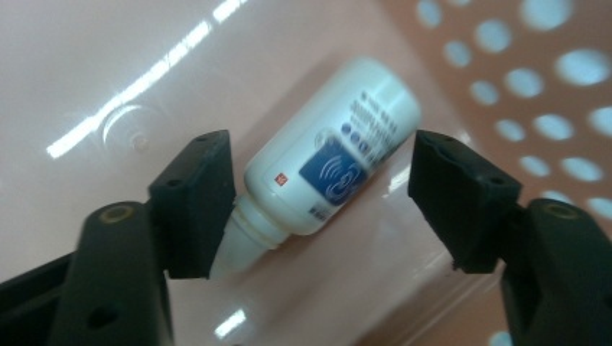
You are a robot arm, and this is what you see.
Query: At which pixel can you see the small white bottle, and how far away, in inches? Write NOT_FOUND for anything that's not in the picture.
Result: 339,154, 4 inches
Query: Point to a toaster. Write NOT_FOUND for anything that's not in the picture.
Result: NOT_FOUND
